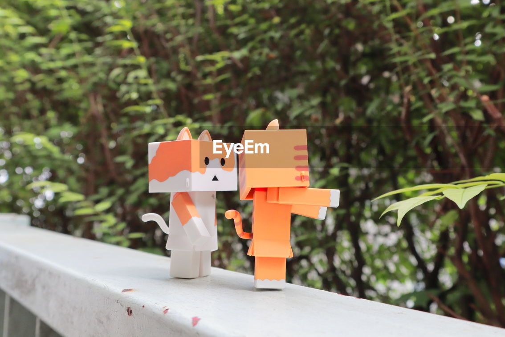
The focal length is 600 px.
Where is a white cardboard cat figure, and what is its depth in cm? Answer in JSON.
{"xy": [189, 198], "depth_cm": 19.6}
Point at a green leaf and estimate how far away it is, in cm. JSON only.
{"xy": [417, 188], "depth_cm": 15.7}
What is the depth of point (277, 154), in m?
0.182
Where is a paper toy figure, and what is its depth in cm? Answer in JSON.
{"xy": [277, 198], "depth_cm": 18.3}
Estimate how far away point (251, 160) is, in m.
0.182
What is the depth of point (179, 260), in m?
0.200
